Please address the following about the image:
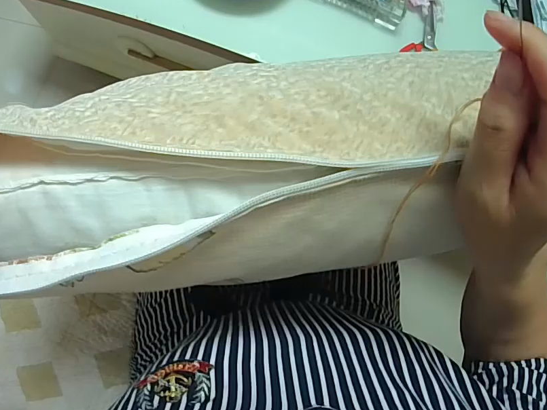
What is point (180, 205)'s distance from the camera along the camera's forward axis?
203 millimetres

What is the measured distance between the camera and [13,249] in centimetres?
20.2

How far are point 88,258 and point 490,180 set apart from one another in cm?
19.3

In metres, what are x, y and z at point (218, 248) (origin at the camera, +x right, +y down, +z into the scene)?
(-0.028, 0.022, 0.214)

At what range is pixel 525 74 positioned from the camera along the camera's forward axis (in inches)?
5.56

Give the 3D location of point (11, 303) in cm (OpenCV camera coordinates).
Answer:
(-40.0, 16.4, 54.6)

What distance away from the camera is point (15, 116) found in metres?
0.215

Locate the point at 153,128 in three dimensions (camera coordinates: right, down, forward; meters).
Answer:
(-0.058, -0.038, 0.196)

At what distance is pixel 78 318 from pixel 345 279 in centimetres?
39.8

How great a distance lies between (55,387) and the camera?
548mm

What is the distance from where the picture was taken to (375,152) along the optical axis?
0.662 ft

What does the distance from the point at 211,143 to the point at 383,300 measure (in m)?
0.453

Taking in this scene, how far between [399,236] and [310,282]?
0.335 meters

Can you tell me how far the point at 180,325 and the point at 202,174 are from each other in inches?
15.15

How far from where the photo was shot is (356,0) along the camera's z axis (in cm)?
61.6

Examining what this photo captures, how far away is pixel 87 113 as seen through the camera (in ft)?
0.682

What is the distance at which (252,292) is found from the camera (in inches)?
21.01
